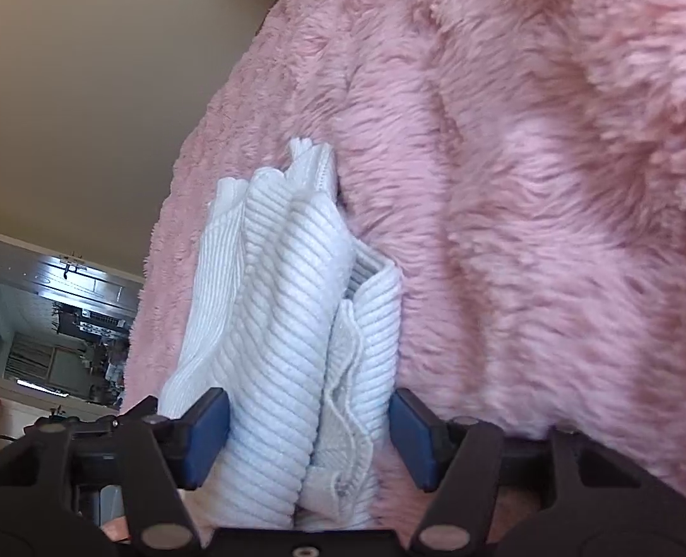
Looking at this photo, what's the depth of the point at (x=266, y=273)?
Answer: around 15.7 cm
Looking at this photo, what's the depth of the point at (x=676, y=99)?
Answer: around 8.1 cm
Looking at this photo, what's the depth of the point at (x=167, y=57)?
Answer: around 164.2 cm
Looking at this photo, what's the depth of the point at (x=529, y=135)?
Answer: around 12.5 cm
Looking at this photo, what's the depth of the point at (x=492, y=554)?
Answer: around 5.3 cm
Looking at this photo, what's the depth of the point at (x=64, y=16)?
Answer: around 140.5 cm
